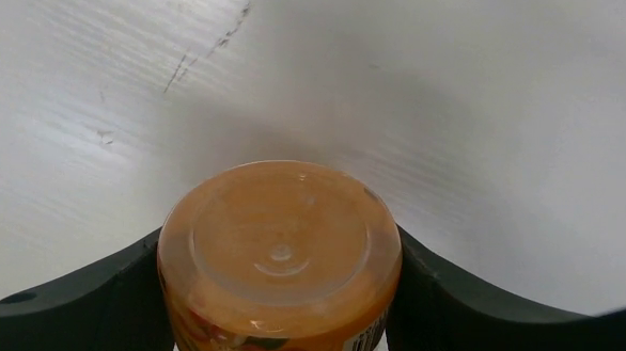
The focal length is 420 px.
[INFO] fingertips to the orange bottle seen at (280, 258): 4.1 centimeters
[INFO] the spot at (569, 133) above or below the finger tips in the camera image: above
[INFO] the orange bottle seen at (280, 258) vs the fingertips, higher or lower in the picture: lower
